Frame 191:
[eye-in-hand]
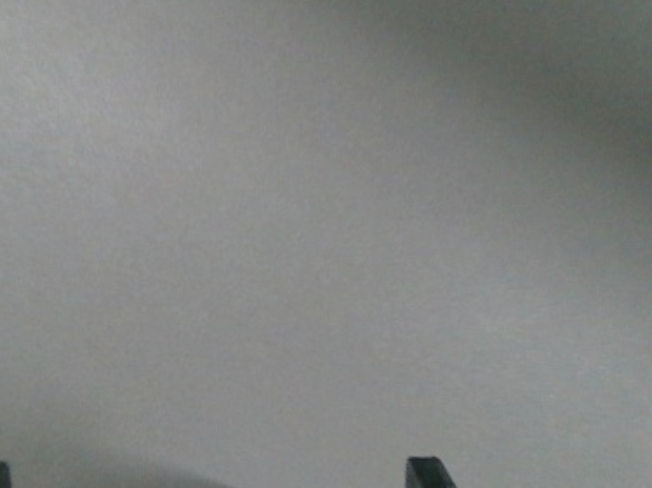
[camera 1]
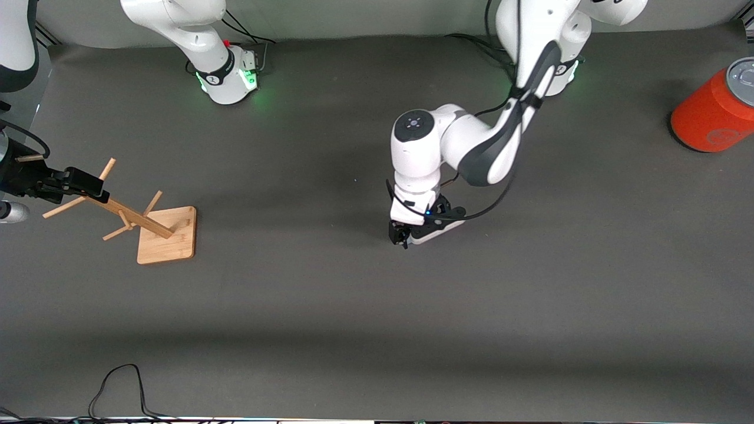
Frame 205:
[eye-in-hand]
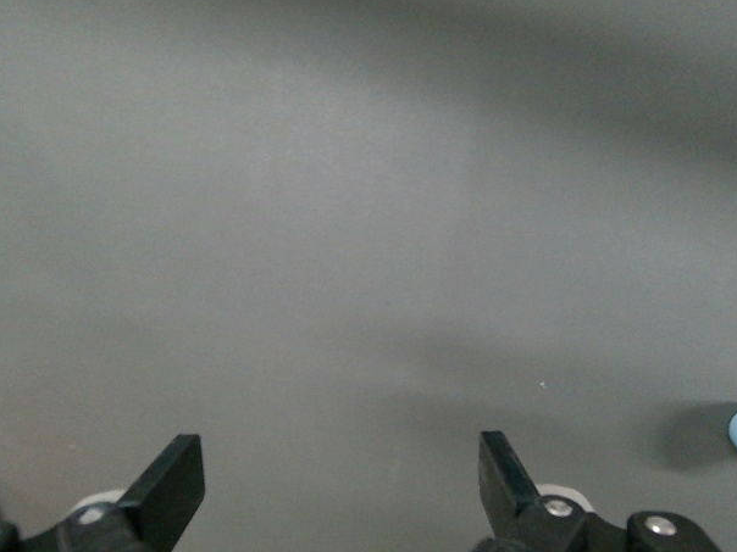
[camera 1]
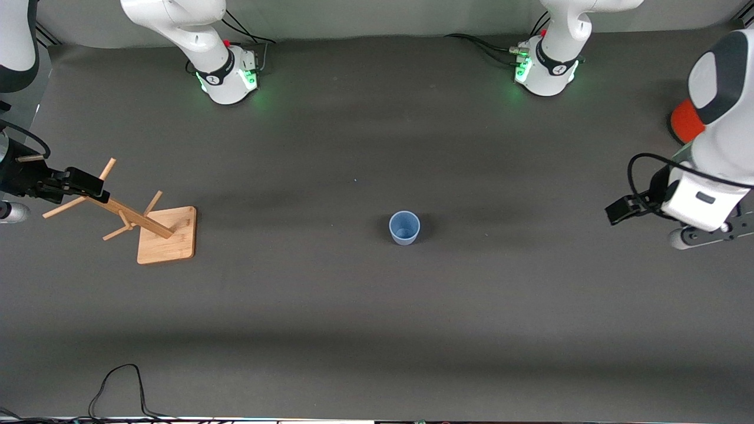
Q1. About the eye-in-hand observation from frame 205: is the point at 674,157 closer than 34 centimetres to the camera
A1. No.

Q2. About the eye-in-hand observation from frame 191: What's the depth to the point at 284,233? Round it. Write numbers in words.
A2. Thirty-four centimetres.

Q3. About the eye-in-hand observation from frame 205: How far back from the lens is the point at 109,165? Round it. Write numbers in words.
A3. Fifty-one centimetres.

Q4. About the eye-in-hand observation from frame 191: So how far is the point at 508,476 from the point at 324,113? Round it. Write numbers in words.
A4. Twenty centimetres.

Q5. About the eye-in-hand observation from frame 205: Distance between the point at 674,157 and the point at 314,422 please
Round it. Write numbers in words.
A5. Forty-seven centimetres.

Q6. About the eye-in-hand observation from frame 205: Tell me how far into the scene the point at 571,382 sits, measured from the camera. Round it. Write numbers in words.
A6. Fifty-one centimetres.

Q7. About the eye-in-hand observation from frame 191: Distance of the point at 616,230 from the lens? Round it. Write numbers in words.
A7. Thirty-six centimetres.

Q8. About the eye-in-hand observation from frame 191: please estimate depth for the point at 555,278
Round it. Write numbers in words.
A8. Thirty-five centimetres.

